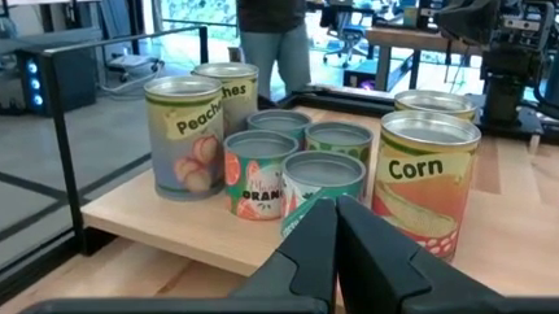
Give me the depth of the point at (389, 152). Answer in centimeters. That's 28.1 centimeters.
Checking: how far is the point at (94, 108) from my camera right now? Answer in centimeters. That's 330.8 centimeters.
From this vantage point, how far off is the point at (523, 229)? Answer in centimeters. It's 35.5 centimeters away.
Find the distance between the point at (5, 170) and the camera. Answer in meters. Roughly 2.308 meters from the viewpoint.
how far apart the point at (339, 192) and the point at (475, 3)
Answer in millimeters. Approximately 372 millimeters.
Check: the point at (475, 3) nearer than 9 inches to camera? No.
